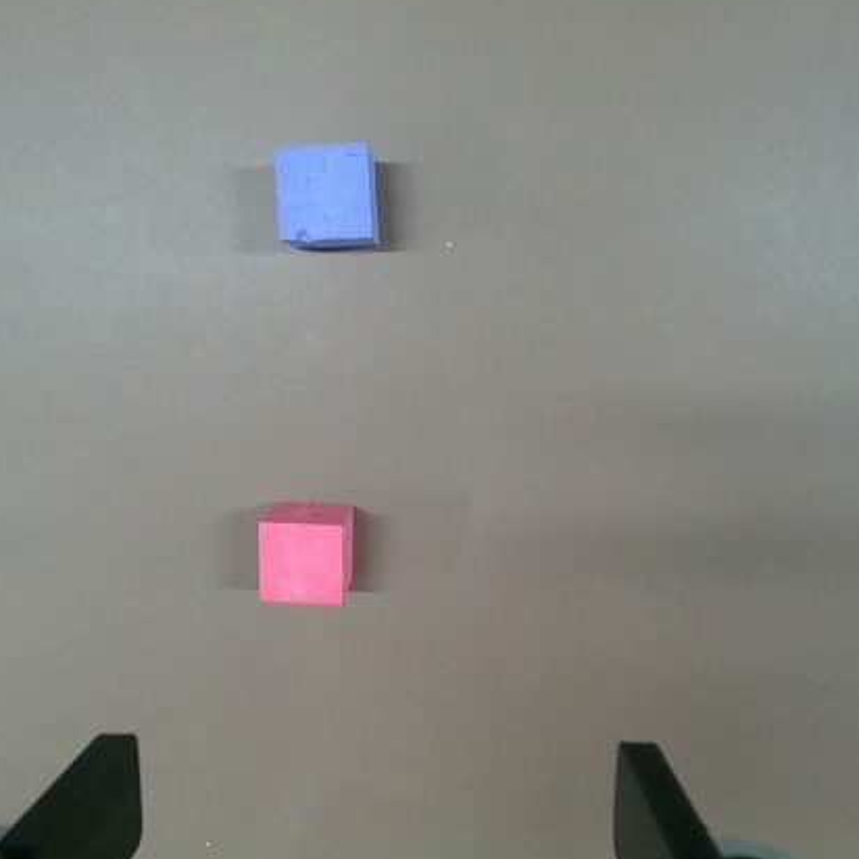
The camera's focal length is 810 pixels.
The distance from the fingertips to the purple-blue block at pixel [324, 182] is 17.3 in.
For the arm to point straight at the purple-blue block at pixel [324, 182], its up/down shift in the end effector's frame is 8.8 in up.
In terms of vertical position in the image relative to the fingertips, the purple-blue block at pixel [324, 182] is further up.
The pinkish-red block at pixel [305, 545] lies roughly 16.2 in from the fingertips.
